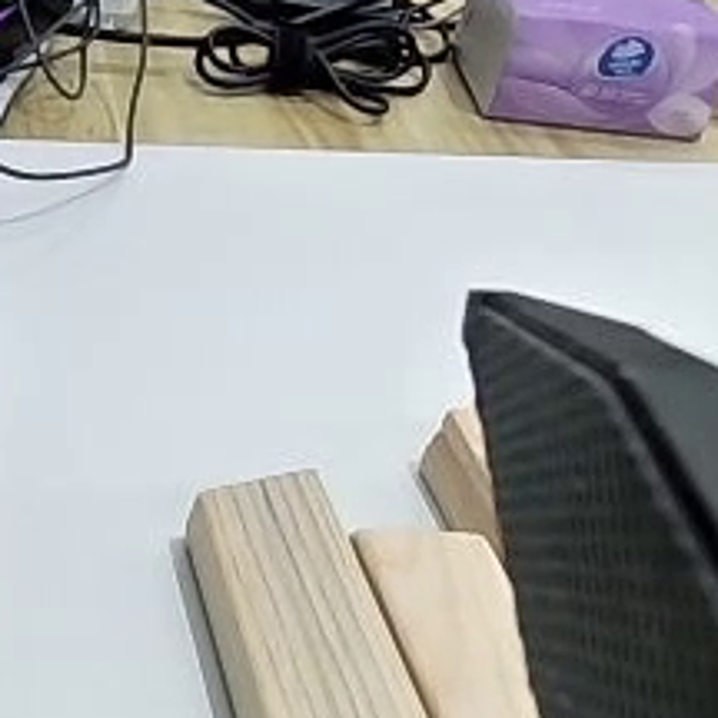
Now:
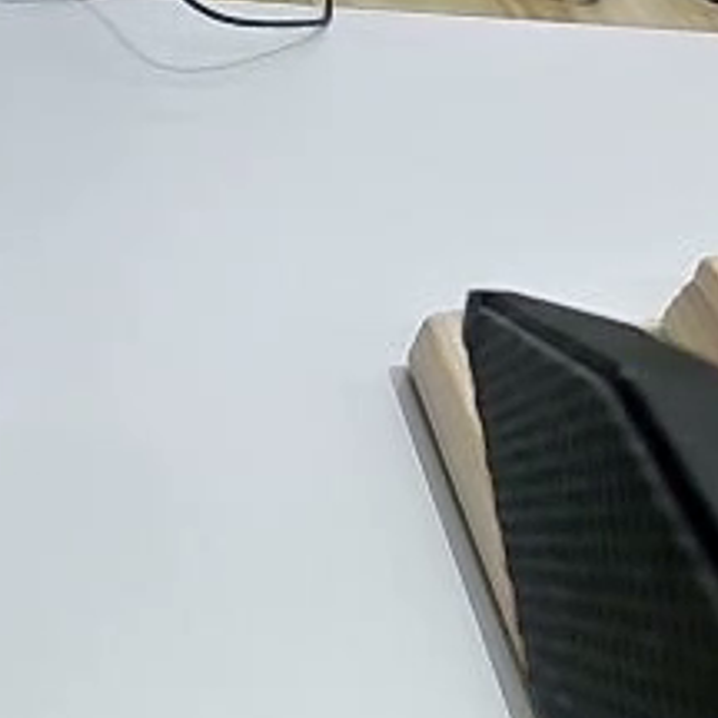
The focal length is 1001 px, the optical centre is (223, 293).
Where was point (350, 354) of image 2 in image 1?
[138, 523]
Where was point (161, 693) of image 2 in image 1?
out of view
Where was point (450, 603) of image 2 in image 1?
out of view
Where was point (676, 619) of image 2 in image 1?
on the gripper
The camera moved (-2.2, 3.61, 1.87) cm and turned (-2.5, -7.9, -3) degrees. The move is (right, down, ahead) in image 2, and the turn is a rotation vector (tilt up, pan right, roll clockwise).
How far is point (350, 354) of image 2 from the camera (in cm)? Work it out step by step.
In image 1: (138, 523)
Lens distortion: small
Without the rotation = (138, 523) rotated by (2.5, 7.9, 3) degrees = (266, 476)
Disparity in y = 476 - 354 = 122 px
Pixels from centre = 476 - 293 = 183 px
Depth = (focal length * move down - pixels from centre * move ahead) / disparity = (1001 * 3.61 - 183 * 1.87) / 122 = (3613.61 - 342.21) / 122 = 3271.4 / 122 = 26.8 cm
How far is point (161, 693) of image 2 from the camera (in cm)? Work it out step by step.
In image 1: out of view, so can't triangulate
Depth by eye ~ 18.9 cm
